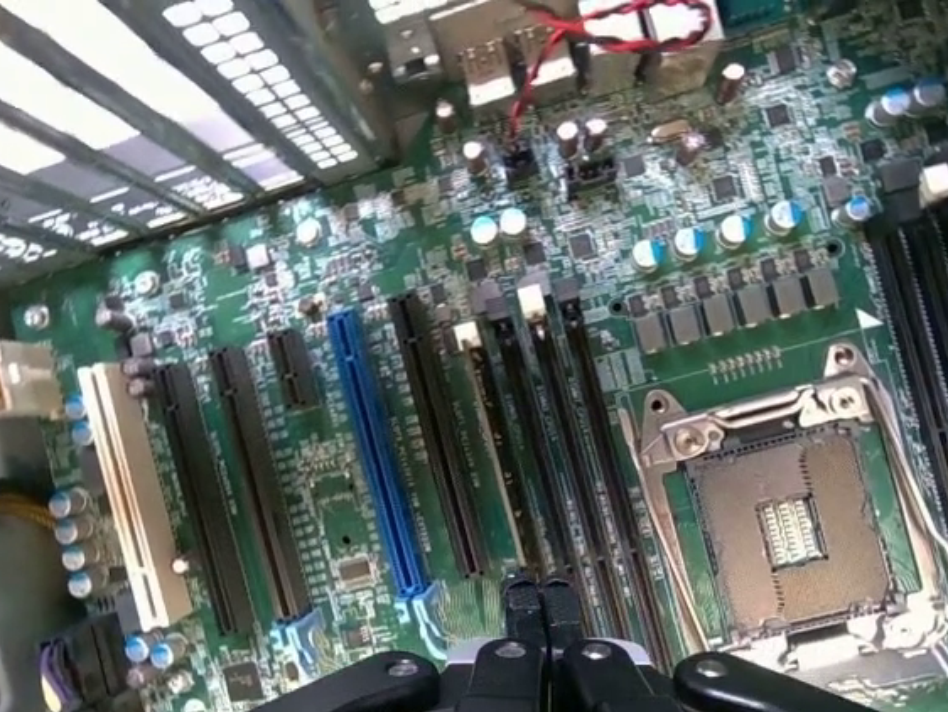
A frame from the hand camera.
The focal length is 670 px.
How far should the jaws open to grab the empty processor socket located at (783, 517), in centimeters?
4.8 cm
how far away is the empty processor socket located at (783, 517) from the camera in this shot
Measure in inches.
7.9 in
